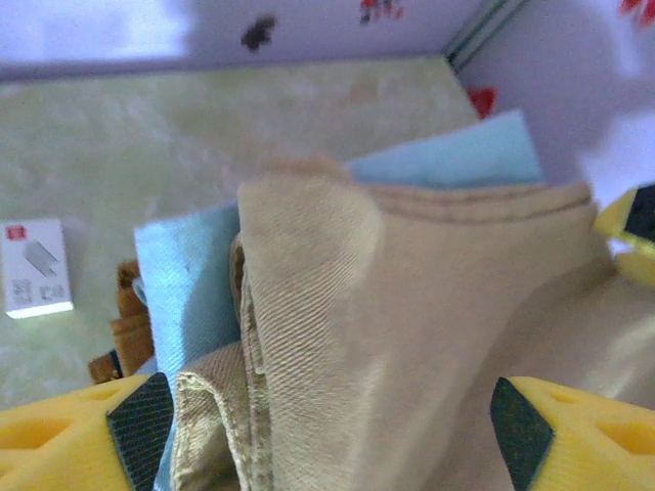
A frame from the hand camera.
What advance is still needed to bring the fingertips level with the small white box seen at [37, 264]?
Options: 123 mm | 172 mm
123 mm
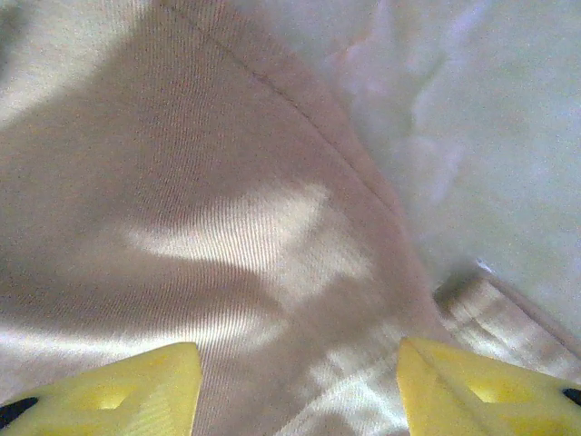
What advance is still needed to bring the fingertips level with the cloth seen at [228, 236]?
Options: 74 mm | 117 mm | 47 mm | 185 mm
47 mm
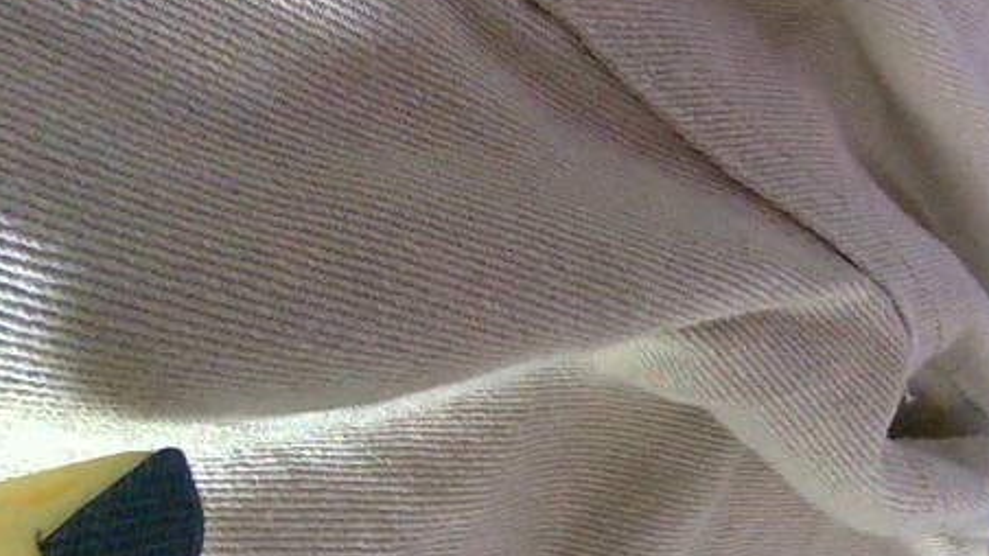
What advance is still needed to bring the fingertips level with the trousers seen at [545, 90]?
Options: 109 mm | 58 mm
58 mm
